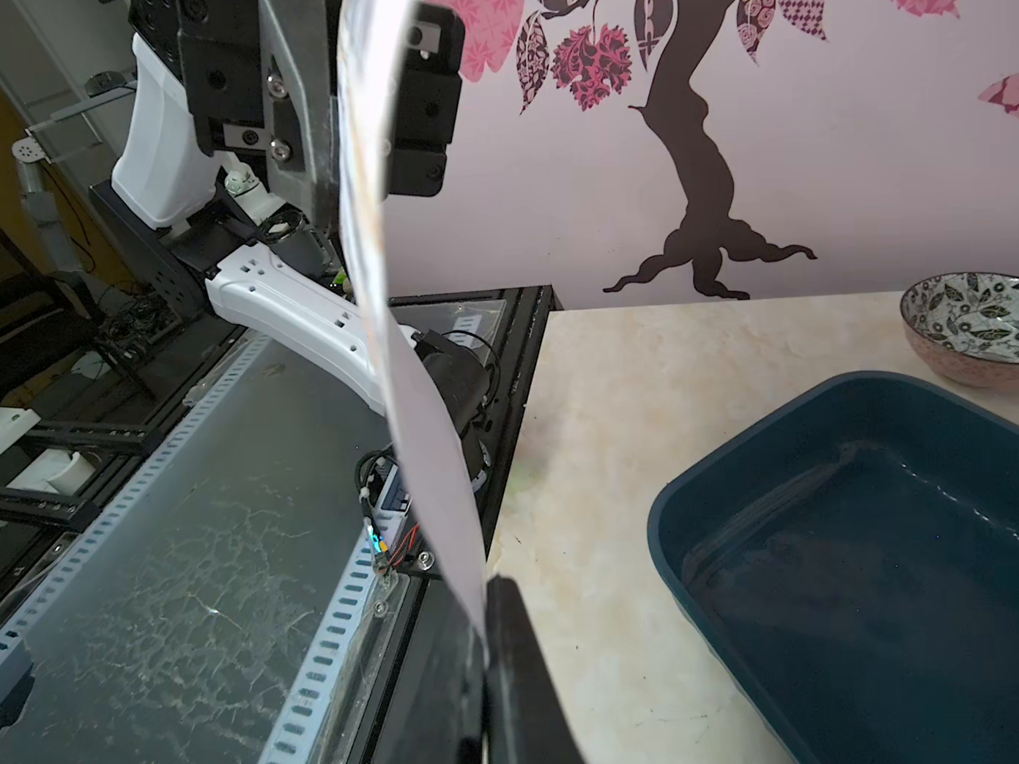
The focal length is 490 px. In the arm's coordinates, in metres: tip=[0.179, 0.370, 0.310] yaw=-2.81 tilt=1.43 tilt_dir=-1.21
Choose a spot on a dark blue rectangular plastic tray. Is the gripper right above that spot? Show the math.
Dark blue rectangular plastic tray: pixel (944, 593)
Going straight down, the gripper lands at: (488, 612)
Gap right in the image: about 0.244 m
Gap up in the image: about 0.124 m
Image right, in the arm's axes = (cos(yaw), sin(yaw)) = (cos(-2.81), sin(-2.81)) = (-0.946, -0.326)
Image up, in the arm's axes = (-sin(yaw), cos(yaw)) = (0.326, -0.946)
Move = gap right * image right + gap up * image up = 0.244 * (-0.946, -0.326) + 0.124 * (0.326, -0.946) = (-0.190, -0.197) m
New position = tip + move = (0.179, 0.370) + (-0.190, -0.197) = (-0.011, 0.173) m
Distance to move = sqrt((-0.190)^2 + (-0.197)^2) = 0.274 m
Lined up (within 0.02 m)? 0.274 >= 0.02, so no
